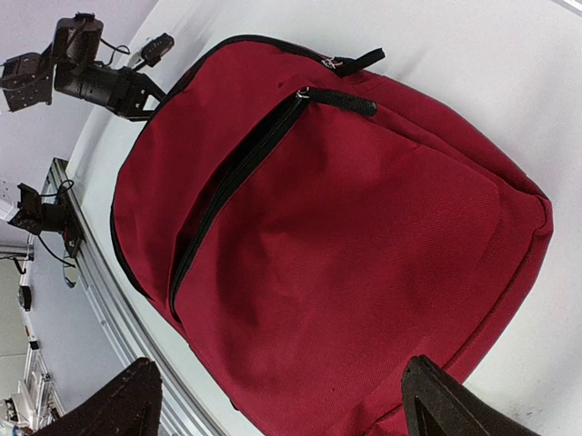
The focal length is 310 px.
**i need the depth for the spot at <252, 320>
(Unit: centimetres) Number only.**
19.4

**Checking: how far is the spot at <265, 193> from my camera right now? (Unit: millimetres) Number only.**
197

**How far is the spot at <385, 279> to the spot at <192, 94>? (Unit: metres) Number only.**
0.294

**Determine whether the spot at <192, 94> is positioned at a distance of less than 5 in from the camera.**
no

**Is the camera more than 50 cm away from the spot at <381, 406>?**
no

